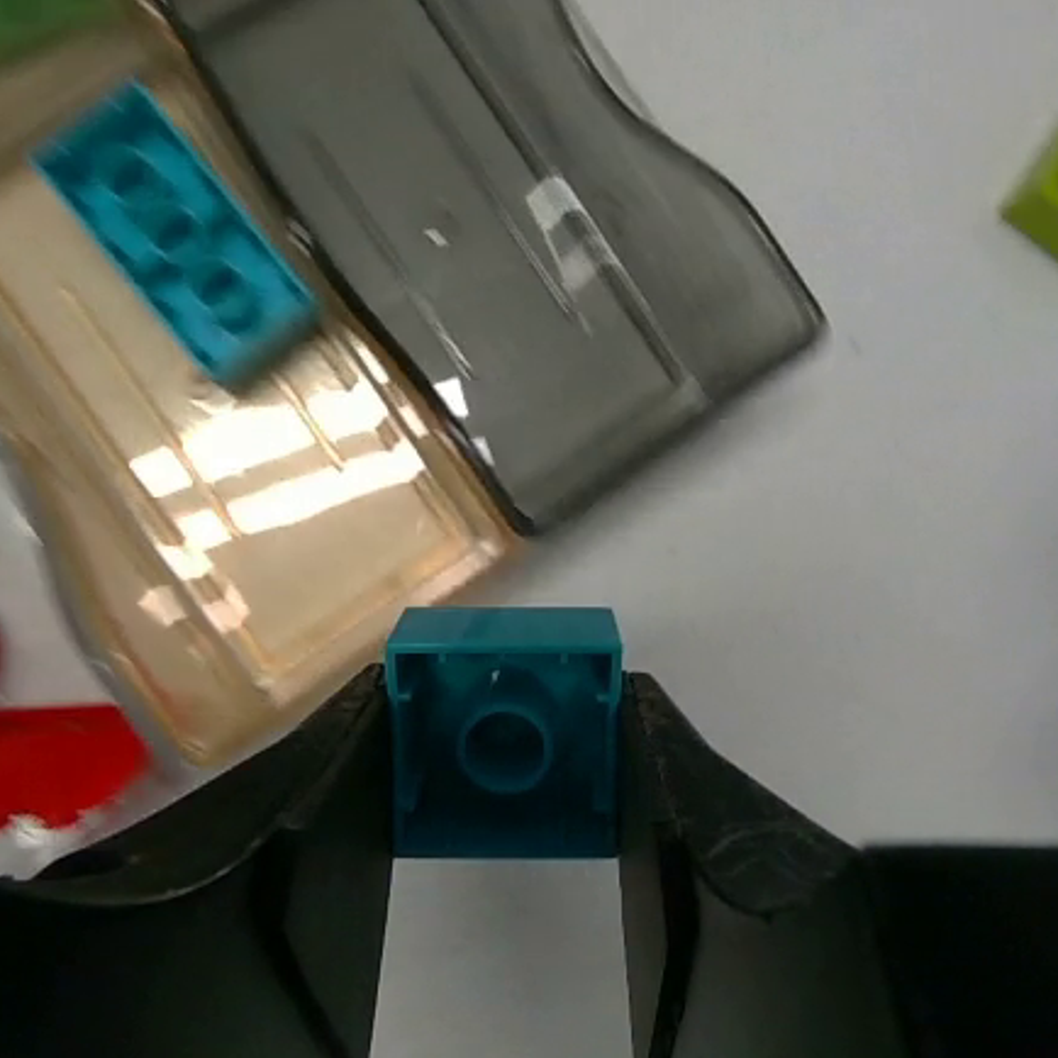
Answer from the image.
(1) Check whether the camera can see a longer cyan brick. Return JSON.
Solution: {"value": true}
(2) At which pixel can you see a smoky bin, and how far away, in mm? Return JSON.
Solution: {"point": [515, 284], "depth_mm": 253}
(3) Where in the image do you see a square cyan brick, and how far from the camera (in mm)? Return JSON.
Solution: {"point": [503, 730], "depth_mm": 133}
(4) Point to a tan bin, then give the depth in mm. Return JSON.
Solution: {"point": [271, 476], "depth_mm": 249}
